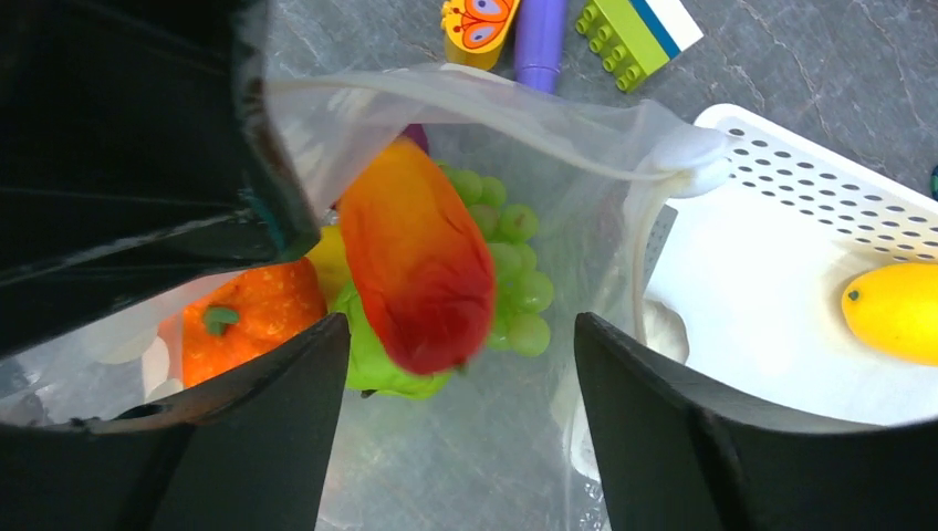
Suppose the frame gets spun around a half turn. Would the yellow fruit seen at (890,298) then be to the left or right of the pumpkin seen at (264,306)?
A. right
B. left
B. left
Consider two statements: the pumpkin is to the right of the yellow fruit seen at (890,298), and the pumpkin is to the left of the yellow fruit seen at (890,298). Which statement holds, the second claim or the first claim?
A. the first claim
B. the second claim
B. the second claim
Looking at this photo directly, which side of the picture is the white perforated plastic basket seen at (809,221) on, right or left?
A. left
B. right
B. right
